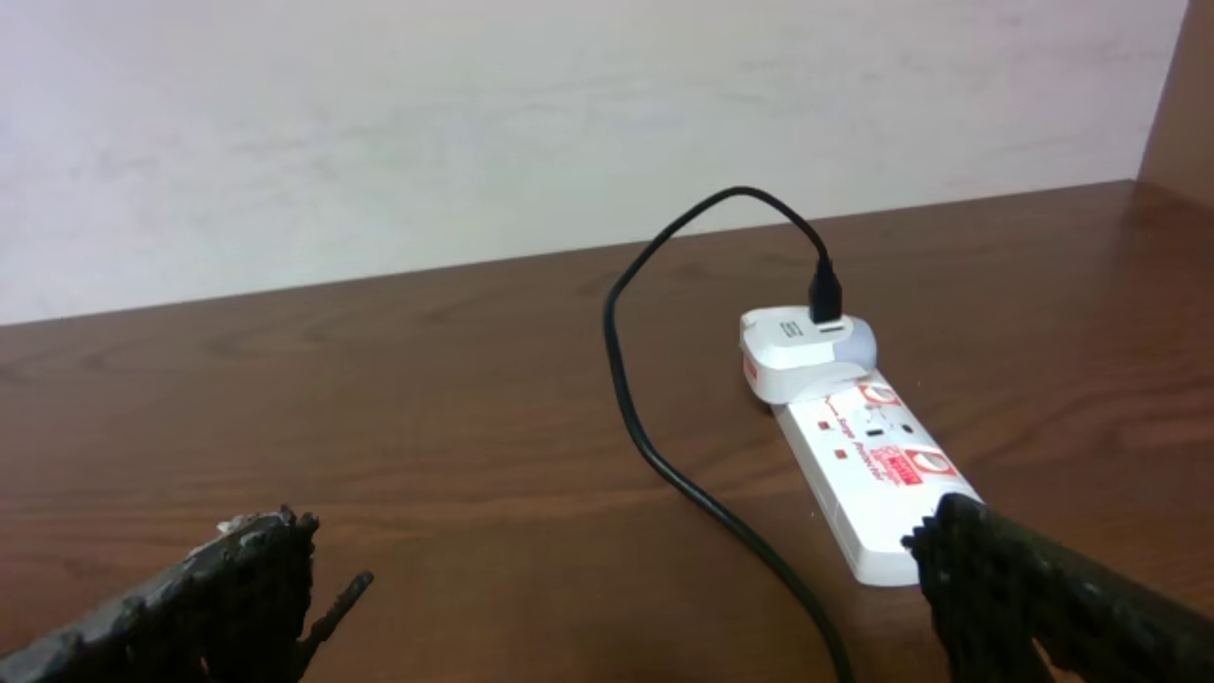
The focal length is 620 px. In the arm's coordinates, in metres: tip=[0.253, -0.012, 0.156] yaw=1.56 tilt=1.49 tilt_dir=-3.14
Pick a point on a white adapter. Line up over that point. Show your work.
White adapter: at (879, 467)
Spot straight below the gripper: below the picture
Error right in the picture ≈ 0.116 m
Error up in the picture ≈ 0.163 m
Picture right, in the arm's axes = (cos(yaw), sin(yaw)) = (cos(1.56), sin(1.56)) = (0.011, 1.000)
Picture up, in the arm's axes = (-sin(yaw), cos(yaw)) = (-1.000, 0.011)
Move = error right × picture right + error up × picture up = 0.116 × (0.011, 1.000) + 0.163 × (-1.000, 0.011) = (-0.162, 0.118) m
New position = tip + move = (0.253, -0.012) + (-0.162, 0.118) = (0.091, 0.106) m
Length of the move = √((-0.162)² + 0.118²) = 0.200 m
Already lined up (within 0.02 m)? 0.200 ≥ 0.02, so no
